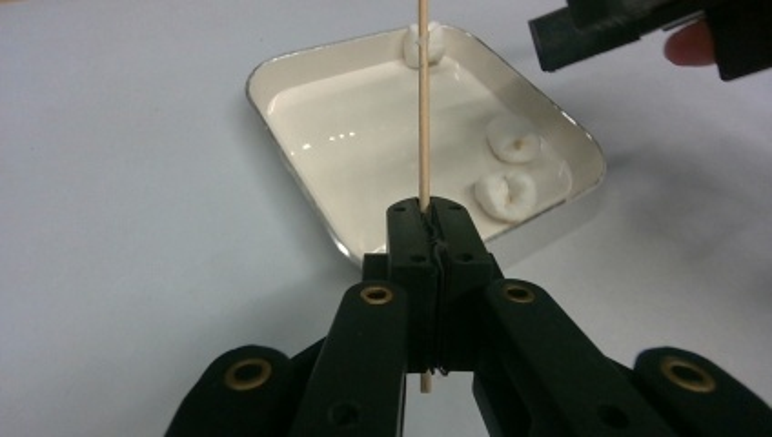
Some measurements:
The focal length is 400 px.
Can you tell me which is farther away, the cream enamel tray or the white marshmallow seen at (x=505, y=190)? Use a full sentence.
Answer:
Of the pair the cream enamel tray and the white marshmallow seen at (x=505, y=190), the one farther out is the cream enamel tray.
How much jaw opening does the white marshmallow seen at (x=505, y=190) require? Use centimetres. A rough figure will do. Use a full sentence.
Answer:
The span of the white marshmallow seen at (x=505, y=190) from edge to edge is 3 centimeters.
